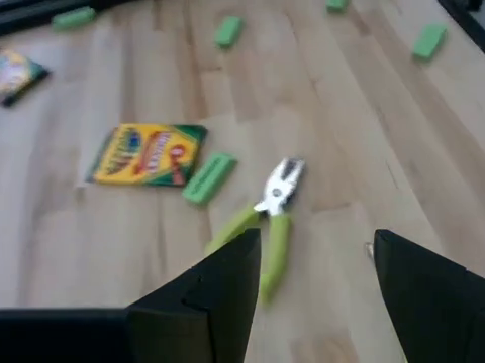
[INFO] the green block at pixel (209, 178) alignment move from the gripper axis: Left: 8.3 cm, down: 4.3 cm.
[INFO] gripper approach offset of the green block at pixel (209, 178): 18.8 cm.
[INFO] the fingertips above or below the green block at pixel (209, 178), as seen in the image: Below.
